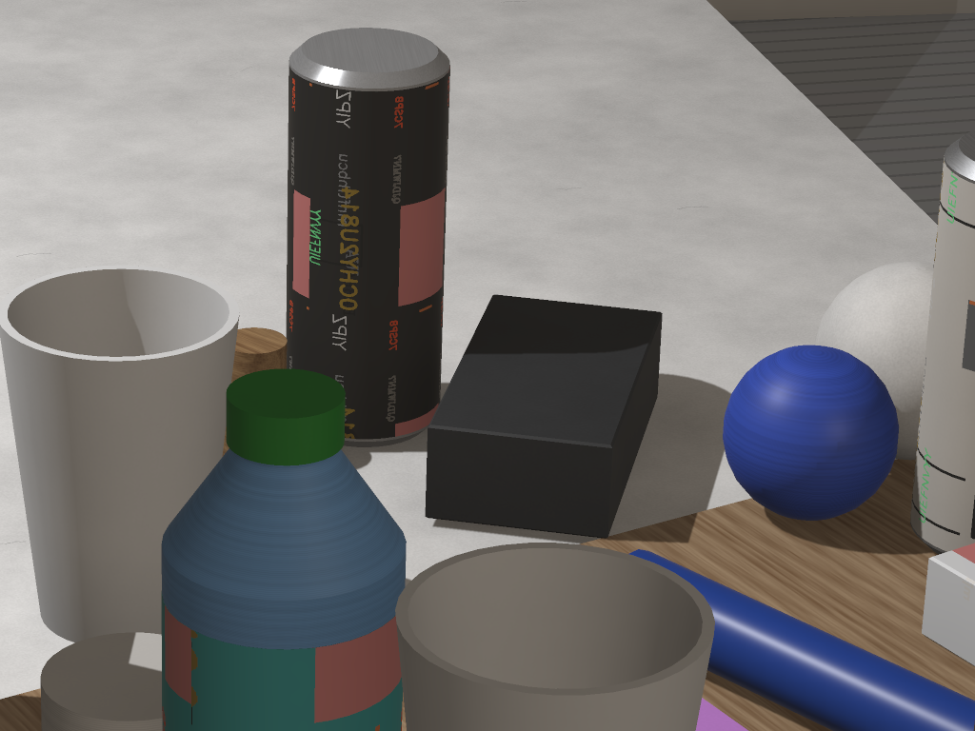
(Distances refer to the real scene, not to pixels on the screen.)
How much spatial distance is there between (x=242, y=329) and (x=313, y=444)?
29.2 centimetres

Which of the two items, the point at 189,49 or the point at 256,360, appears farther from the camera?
the point at 189,49

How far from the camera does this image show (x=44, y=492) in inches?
40.03

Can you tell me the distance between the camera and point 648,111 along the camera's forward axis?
1480 mm

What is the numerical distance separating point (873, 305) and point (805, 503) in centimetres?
7.8

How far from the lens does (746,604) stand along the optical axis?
101.5cm

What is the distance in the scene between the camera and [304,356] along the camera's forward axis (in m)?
1.160

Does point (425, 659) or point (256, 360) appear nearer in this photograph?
point (425, 659)

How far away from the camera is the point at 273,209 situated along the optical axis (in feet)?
4.472

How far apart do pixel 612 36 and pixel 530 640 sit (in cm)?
73.5

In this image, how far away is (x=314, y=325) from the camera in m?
1.151

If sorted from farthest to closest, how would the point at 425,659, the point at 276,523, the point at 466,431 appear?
the point at 466,431, the point at 276,523, the point at 425,659

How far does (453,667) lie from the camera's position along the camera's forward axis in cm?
80.5

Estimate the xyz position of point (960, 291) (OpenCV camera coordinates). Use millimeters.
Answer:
(145, -23, 1062)

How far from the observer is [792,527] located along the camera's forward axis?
1.118 m

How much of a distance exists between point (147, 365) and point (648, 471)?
0.758 feet

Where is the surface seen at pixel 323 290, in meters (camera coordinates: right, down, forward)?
(-0.054, -0.025, 1.144)
